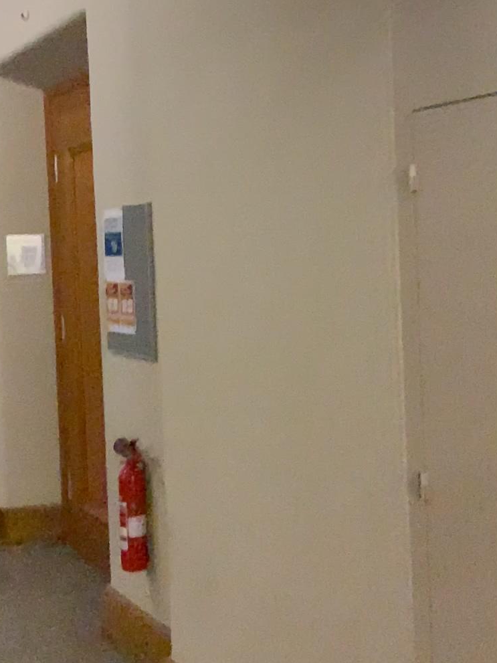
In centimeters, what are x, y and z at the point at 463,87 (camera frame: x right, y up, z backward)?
(46, 52, -228)

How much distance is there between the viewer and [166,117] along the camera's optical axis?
3567 millimetres

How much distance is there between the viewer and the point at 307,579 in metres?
2.99

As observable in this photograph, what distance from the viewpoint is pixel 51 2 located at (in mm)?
4839

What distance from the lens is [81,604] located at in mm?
4828

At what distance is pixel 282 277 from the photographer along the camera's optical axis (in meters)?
2.98

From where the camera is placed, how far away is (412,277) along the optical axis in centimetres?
250

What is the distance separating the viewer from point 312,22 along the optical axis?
274 centimetres

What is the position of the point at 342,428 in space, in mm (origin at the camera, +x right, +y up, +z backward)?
(242, -249, -2780)

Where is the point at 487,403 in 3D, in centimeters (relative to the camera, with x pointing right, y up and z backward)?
(51, -15, -230)

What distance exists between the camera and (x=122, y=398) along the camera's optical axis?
13.8ft

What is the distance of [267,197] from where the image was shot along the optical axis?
301cm
